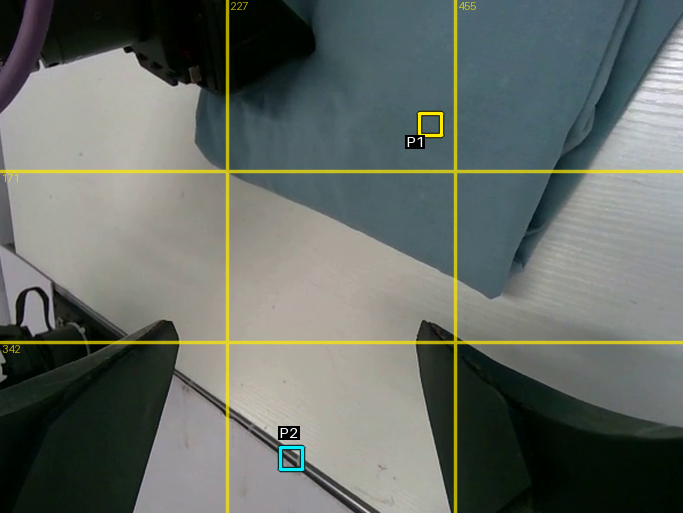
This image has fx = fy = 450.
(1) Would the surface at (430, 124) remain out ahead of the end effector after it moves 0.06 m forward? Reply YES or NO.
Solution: YES.
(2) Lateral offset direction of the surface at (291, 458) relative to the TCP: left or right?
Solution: Left.
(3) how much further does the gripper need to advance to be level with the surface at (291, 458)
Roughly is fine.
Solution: 0.05 m.
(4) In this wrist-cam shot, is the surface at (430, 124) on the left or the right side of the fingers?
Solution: Right.
